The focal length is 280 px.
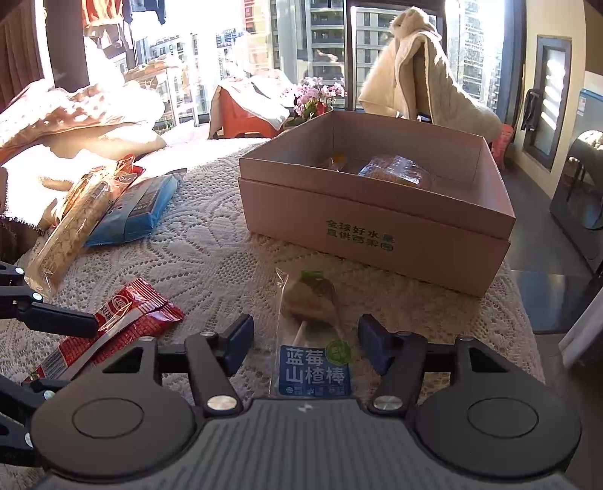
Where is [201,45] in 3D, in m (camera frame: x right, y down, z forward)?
(-1.019, -2.042, 2.044)

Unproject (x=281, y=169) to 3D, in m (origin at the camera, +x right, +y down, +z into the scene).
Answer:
(-0.016, -0.058, 0.186)

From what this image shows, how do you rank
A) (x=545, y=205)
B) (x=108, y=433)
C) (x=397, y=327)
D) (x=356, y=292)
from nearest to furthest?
(x=108, y=433)
(x=397, y=327)
(x=356, y=292)
(x=545, y=205)

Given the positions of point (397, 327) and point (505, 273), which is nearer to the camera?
point (397, 327)

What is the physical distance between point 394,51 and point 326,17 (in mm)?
1036

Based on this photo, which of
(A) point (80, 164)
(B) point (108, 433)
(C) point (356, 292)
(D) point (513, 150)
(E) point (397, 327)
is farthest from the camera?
(D) point (513, 150)

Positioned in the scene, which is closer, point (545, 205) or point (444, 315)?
point (444, 315)

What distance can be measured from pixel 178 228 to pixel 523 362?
299mm

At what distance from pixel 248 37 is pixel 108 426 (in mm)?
3038

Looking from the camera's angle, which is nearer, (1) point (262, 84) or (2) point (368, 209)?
(2) point (368, 209)

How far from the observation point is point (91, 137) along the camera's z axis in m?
0.313

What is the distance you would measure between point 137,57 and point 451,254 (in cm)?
289.5

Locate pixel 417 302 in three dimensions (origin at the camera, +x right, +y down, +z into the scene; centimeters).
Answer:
(7.3, 3.2, 17.3)

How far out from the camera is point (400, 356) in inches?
3.21

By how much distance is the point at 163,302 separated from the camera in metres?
0.175

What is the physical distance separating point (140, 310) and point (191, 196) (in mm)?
170

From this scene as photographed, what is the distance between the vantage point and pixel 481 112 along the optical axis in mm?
1137

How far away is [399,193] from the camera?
6.17 inches

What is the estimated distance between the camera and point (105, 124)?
317mm

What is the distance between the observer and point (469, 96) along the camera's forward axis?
1.171m

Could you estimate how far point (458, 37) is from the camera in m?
1.364

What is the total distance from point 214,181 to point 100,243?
0.512 ft

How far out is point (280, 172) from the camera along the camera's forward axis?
188 millimetres
